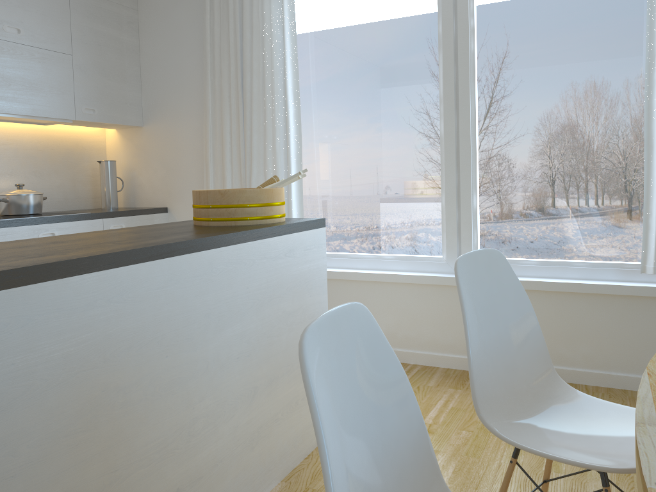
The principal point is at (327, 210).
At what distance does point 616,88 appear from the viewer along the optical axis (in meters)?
2.92

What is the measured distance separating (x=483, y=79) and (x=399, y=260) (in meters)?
1.17

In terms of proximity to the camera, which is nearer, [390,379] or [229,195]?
[390,379]

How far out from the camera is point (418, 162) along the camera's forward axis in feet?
11.2

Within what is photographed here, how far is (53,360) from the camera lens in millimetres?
1242

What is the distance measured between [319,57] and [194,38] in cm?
96

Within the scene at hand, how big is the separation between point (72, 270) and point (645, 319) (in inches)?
106

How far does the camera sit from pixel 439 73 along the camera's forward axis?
3.30 meters

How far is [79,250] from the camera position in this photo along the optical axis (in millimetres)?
1467

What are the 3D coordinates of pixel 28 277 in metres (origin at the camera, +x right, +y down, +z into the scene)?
(-0.63, 0.14, 1.19)

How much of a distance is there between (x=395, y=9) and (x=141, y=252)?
98.6 inches

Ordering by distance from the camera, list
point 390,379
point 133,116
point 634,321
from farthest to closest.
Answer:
point 133,116
point 634,321
point 390,379

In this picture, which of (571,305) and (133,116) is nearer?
(571,305)

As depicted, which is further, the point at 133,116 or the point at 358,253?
the point at 133,116

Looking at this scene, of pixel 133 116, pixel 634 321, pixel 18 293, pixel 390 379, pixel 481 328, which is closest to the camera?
pixel 390 379

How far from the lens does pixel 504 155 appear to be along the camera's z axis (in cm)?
319

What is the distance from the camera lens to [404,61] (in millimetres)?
3405

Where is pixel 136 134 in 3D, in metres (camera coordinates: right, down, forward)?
(-1.44, -0.57, 4.25)

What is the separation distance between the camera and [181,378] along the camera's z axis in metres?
1.62

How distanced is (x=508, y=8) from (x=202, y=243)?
2322mm

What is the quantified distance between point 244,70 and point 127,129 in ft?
3.89

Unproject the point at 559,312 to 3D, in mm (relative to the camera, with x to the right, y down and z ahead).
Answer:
(1233, 544, 3020)

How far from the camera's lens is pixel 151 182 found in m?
4.21
